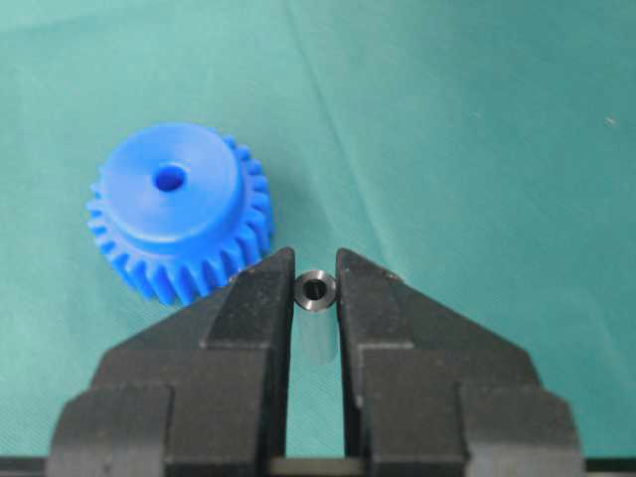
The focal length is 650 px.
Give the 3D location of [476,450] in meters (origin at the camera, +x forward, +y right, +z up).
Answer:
(0.079, 0.020, -0.025)

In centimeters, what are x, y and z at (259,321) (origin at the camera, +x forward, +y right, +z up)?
(10.7, -0.9, -1.2)

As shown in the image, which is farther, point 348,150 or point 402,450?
point 348,150

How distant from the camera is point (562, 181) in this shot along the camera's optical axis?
12.50 inches

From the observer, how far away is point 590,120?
1.096 feet

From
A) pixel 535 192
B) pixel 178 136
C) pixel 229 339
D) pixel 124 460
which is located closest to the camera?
pixel 124 460

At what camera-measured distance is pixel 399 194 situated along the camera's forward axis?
0.316 metres

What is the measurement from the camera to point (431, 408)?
8.1 centimetres

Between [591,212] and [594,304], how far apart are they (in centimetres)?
4.9

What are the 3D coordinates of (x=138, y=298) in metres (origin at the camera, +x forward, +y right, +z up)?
(0.294, -0.080, -0.023)

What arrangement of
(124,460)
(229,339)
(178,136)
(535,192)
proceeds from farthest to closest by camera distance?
(535,192) > (178,136) > (229,339) > (124,460)

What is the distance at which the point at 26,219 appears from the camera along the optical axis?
316 millimetres

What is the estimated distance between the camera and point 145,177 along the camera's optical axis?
272 mm

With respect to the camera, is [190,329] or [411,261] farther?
[411,261]

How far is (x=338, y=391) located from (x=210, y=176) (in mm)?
105

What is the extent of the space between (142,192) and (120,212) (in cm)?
1.2

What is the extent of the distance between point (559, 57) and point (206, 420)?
338 mm

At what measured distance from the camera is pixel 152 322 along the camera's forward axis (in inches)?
11.35

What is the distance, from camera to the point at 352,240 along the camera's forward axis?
30.5 cm

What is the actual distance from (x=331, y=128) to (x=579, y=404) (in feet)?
0.579

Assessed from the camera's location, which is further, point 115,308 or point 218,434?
point 115,308

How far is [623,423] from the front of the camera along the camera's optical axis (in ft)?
0.855

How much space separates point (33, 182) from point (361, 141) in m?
0.167
